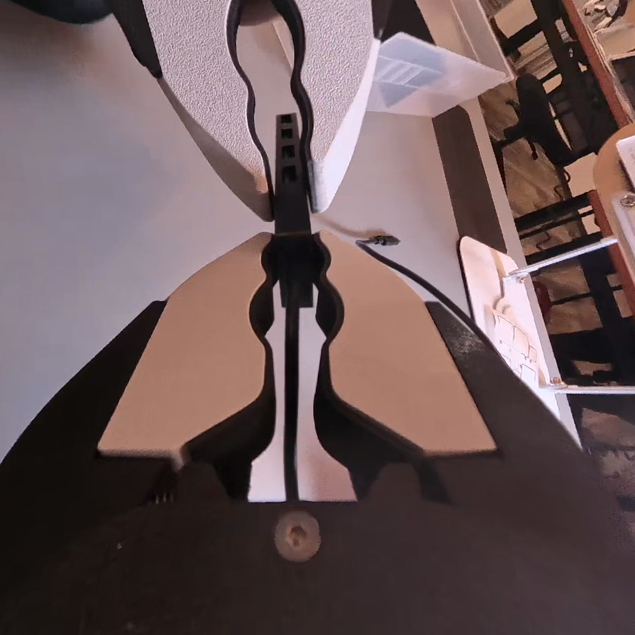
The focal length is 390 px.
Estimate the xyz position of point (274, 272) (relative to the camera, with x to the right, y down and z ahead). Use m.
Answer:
(-0.014, -0.015, 0.123)

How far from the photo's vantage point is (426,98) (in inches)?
16.67

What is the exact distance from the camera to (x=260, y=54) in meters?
0.303

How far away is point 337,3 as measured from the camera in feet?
0.330

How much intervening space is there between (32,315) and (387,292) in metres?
0.157

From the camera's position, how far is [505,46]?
2.049 m

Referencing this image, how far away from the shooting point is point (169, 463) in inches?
2.57

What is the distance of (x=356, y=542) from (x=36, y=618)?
0.037 m

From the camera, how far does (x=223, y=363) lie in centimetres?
8.0

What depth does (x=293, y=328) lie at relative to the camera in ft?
0.416

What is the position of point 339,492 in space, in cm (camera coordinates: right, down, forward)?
(1.3, 10.6, 26.3)

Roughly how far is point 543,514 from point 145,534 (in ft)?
0.179

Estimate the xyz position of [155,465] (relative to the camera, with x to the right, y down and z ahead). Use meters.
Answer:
(-0.026, 0.023, 0.064)

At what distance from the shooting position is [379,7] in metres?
0.103

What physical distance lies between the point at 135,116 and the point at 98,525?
9.08 inches

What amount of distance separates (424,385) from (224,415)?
38mm

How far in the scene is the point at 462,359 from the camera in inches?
3.28

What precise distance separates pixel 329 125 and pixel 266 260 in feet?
0.154
